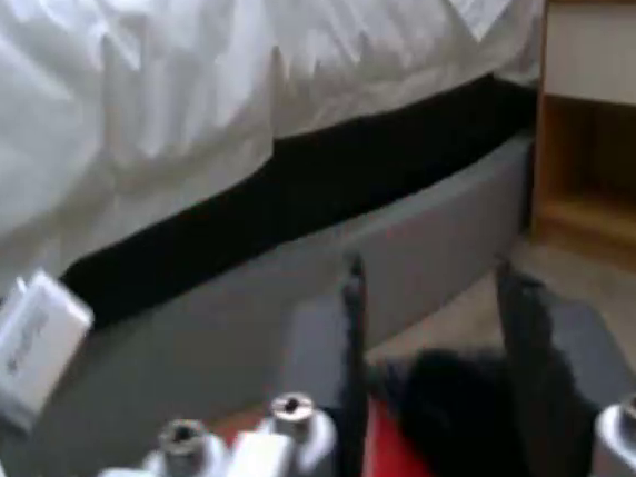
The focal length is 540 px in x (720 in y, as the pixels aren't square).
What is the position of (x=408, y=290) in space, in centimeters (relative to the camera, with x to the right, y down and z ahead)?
(17.3, 7.5, 101.1)

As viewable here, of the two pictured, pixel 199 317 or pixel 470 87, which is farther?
pixel 470 87

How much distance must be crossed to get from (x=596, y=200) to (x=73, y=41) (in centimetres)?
115.1

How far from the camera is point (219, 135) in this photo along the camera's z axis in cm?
71.3

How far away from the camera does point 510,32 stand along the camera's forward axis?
3.437 feet

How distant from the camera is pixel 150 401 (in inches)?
31.92

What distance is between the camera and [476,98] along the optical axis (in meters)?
1.14

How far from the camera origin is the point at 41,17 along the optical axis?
0.59 meters

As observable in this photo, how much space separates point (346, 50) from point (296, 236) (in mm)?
233

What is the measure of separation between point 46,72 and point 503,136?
951 millimetres

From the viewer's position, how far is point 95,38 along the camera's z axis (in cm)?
61.8

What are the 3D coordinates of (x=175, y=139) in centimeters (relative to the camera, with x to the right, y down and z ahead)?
(-16.7, -8.7, 68.3)

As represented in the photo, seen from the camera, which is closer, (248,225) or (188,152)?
(188,152)

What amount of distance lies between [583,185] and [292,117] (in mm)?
929

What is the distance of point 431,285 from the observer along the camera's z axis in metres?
1.05

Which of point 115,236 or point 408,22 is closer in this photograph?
point 115,236

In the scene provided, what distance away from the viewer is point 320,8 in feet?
2.67
